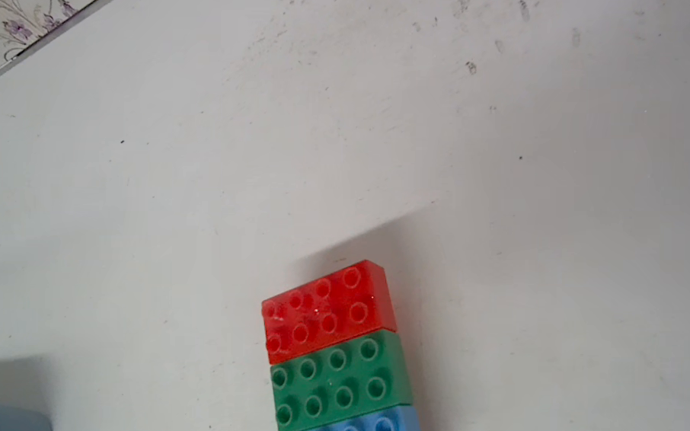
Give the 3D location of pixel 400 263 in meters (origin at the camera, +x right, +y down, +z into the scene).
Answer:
(0.031, 0.025, 0.276)

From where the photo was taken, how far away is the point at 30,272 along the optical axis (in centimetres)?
42.3

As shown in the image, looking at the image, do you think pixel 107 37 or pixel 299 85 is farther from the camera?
pixel 107 37

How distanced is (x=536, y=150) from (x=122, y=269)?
0.955 ft

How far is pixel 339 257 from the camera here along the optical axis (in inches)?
11.61

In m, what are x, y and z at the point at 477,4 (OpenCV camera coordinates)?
(0.077, -0.113, 0.305)

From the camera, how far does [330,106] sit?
331 millimetres

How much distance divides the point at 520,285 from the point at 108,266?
0.966 ft

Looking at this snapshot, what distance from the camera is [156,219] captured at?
37.3 cm

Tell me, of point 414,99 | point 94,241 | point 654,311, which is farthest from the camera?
point 94,241

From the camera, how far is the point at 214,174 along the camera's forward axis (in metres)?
0.36

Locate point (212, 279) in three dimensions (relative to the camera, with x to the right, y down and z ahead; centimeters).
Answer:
(-8.6, 3.9, 33.3)

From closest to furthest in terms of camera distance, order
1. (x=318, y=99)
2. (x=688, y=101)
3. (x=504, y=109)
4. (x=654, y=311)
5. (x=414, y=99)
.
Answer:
(x=654, y=311) → (x=688, y=101) → (x=504, y=109) → (x=414, y=99) → (x=318, y=99)

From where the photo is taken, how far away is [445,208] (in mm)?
275

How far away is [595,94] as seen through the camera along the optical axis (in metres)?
0.26

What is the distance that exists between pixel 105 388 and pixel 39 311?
0.10 meters

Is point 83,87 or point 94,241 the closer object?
point 94,241

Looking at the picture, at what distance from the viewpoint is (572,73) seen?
0.27 m

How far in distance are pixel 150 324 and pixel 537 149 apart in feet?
0.87

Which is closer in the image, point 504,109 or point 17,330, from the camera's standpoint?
point 504,109

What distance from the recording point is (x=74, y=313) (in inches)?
15.13

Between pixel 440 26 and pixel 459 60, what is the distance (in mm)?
27

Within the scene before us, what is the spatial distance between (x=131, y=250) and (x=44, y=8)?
1.027 feet
